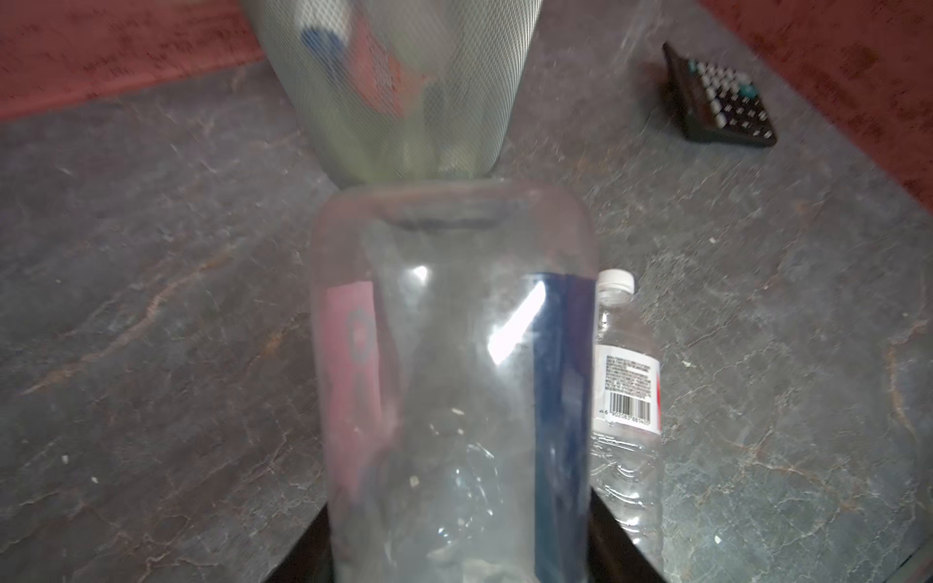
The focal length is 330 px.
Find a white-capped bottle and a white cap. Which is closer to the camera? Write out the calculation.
White-capped bottle: pixel (627, 464), depth ≈ 21.2 cm
White cap: pixel (613, 278), depth ≈ 27.8 cm
Compare the depths: 21.2 < 27.8
Closer to the camera: white-capped bottle
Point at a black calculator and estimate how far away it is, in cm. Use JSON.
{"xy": [724, 114], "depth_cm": 39.1}
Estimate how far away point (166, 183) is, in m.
0.338
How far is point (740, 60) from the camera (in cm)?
46.9
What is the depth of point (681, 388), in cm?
29.1
